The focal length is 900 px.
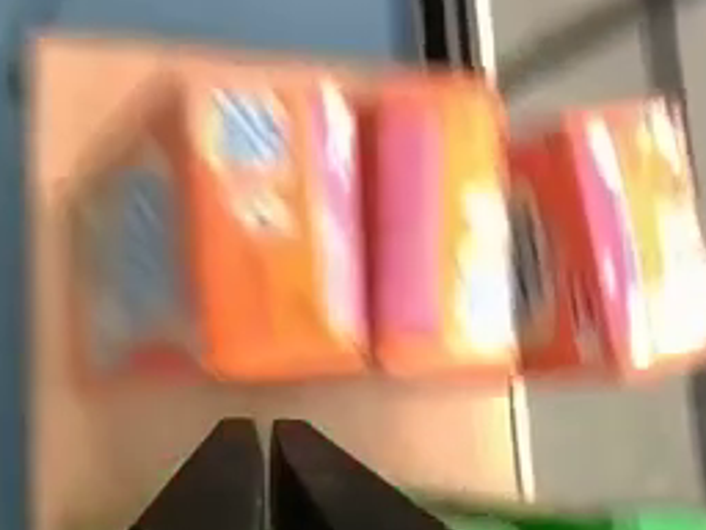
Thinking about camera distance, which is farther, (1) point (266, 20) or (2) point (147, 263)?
(1) point (266, 20)

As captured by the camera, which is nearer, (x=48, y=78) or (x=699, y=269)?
(x=699, y=269)

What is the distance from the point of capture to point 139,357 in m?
0.22

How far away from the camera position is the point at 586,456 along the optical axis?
1487 millimetres

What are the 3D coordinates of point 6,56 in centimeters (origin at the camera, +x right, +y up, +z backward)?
(-13.7, 8.3, -34.1)

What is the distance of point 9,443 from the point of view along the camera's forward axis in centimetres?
31.6

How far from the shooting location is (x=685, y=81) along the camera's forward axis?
1.73m

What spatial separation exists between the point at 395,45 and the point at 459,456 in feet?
0.64

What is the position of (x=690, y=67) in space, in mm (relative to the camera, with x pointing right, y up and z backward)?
(588, 348, -1744)

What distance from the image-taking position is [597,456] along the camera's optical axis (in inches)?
58.91

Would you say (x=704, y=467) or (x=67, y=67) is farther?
(x=704, y=467)

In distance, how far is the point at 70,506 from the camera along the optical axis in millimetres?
283

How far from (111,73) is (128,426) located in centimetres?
12.6

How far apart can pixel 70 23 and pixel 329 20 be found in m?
0.12

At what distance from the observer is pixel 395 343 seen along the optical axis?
0.21 meters

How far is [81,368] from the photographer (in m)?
0.29

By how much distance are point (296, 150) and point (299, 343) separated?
4.4 centimetres
